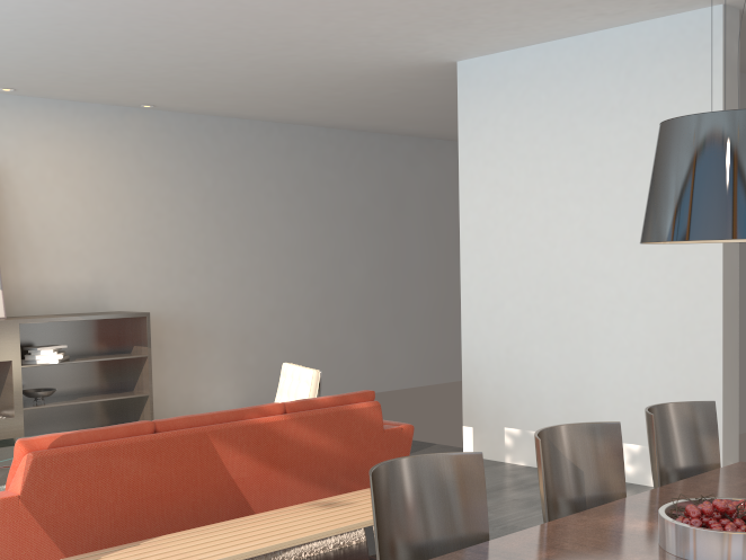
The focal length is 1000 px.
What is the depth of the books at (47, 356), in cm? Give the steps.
Edges: (24, 357), (64, 356)
Real size ~ 35.1 cm
Apparent size = sqrt((64 - 24)**2 + (357 - 356)**2) = 40 px
Depth = focal length * real size / apparent size = 1000 * 35.1 / 40 = 877.5 cm
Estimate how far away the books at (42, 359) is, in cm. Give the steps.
Edges: (22, 359), (67, 358)
Real size ~ 39.1 cm
Apparent size = sqrt((67 - 22)**2 + (359 - 358)**2) = 45 px
Depth = focal length * real size / apparent size = 1000 * 39.1 / 45 = 868.9 cm
